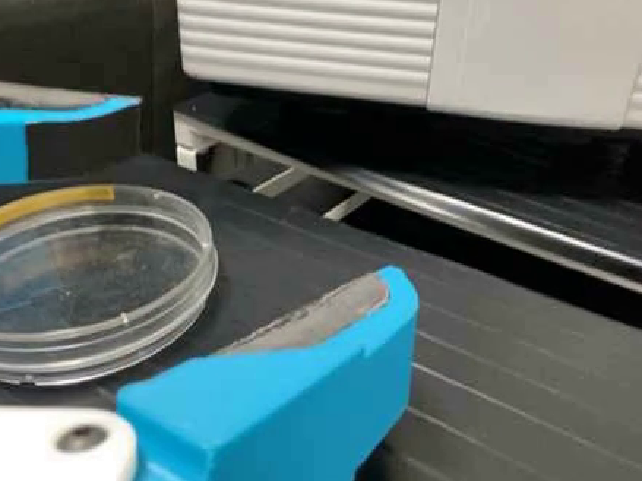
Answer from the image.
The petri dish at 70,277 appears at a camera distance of 9.0 in.
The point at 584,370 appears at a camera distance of 7.9 in.
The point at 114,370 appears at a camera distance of 7.6 in.
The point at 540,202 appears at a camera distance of 11.1 in.
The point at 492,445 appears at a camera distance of 6.9 in.
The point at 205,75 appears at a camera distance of 11.5 in.
